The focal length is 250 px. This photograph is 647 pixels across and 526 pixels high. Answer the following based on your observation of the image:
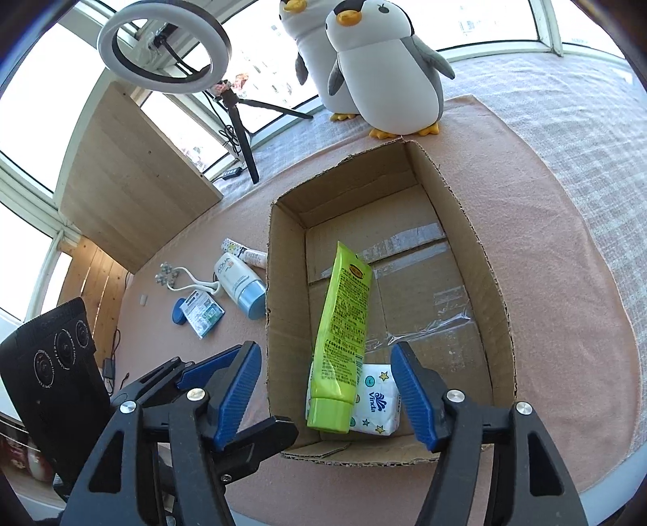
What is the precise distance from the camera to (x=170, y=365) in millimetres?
161

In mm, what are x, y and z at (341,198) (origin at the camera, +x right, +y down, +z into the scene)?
(19, -95, 275)

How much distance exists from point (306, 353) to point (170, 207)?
21.00 inches

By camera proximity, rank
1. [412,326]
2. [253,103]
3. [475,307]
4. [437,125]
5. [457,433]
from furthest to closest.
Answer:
[253,103], [437,125], [412,326], [475,307], [457,433]

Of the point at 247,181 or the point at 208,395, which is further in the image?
the point at 247,181

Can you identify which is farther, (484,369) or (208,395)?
(484,369)

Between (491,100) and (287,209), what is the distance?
368 millimetres

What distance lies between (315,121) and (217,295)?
39.9 centimetres

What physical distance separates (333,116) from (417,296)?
1.296 ft

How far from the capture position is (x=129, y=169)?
41.7 cm

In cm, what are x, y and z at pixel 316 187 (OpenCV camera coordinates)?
(-1.0, -10.2, 26.3)

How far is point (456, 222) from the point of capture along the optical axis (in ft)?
0.565

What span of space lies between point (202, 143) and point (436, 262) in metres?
0.625

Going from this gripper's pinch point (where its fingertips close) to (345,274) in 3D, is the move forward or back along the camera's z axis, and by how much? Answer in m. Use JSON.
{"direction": "forward", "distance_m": 0.086}

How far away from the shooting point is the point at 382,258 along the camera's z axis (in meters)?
0.242

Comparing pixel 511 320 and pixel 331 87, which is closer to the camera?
pixel 511 320

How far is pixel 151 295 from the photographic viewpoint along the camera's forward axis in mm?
554

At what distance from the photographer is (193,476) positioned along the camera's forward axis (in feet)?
0.134

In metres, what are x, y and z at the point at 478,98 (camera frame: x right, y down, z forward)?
(0.243, -0.287, 0.257)

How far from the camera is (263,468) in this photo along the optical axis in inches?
8.55

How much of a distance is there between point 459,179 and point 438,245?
0.093 metres

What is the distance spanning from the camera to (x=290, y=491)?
0.628 ft

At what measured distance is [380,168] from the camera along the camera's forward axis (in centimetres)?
24.2

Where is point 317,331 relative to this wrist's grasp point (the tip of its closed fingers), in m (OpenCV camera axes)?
(-0.009, 0.015, 0.122)

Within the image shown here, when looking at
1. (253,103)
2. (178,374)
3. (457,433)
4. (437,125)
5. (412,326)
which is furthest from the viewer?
(253,103)

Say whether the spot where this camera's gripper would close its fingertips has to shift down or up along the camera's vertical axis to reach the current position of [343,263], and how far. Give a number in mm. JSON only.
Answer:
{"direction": "up", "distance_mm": 52}

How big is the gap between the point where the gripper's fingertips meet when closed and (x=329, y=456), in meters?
0.089
